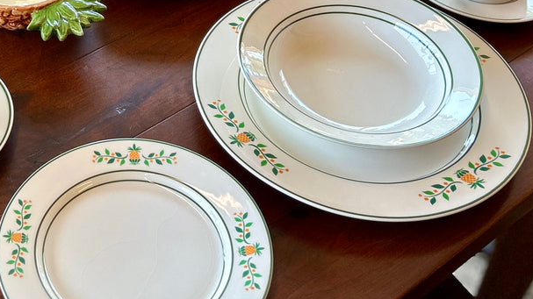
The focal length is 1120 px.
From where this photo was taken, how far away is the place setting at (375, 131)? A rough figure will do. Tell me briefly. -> Maybe 866 millimeters.
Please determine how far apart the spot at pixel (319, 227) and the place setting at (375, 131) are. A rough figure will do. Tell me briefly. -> Roughly 88 millimeters in a straight line.
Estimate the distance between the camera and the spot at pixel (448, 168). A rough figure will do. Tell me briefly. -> 869 millimeters from the camera.
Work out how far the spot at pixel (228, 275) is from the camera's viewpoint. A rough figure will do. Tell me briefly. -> It's roughly 793 millimeters from the lens.
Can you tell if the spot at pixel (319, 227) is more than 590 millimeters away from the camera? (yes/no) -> yes
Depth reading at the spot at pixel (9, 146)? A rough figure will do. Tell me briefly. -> Somewhere near 893 millimeters.
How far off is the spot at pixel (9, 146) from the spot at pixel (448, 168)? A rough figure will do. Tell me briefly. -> About 343 millimeters apart.
